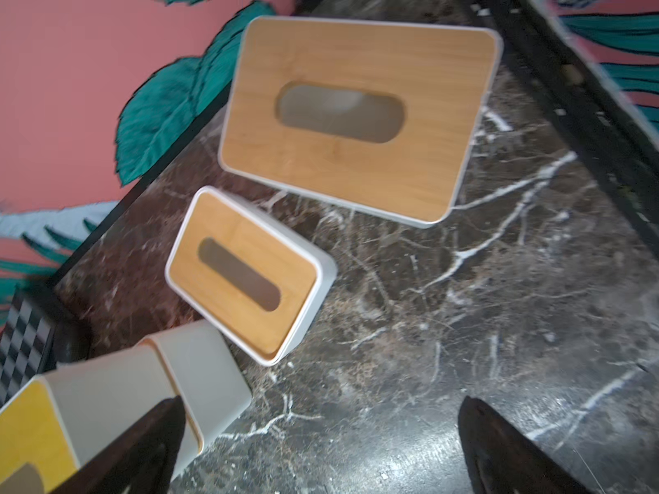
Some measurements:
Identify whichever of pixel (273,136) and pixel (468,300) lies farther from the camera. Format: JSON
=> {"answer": "pixel (468,300)"}
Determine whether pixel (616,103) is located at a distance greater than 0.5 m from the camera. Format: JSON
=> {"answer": false}
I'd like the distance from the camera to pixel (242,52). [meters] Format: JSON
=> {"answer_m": 0.251}
